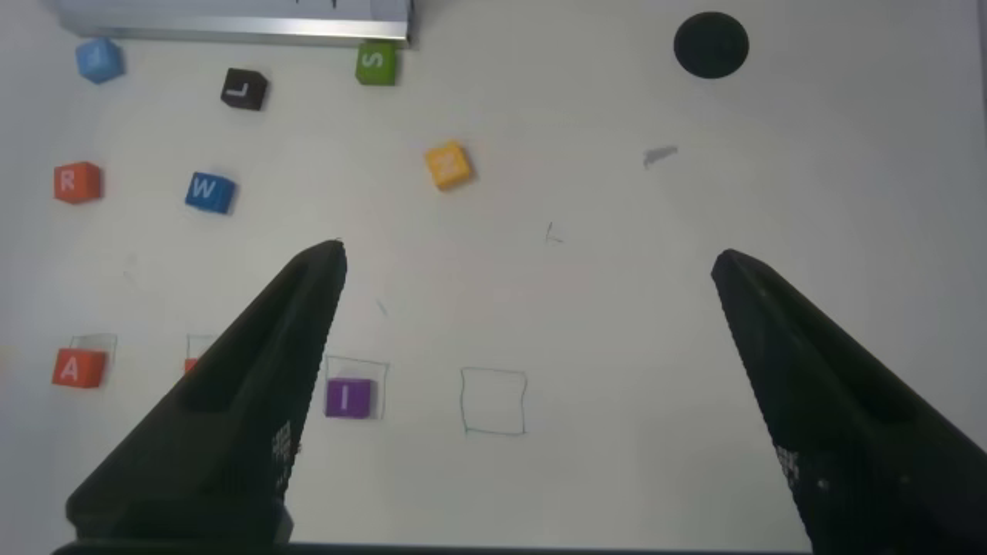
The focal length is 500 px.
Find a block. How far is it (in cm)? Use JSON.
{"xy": [97, 54], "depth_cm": 44.5}
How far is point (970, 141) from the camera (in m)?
0.376
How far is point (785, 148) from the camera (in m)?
0.389
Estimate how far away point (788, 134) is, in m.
0.391
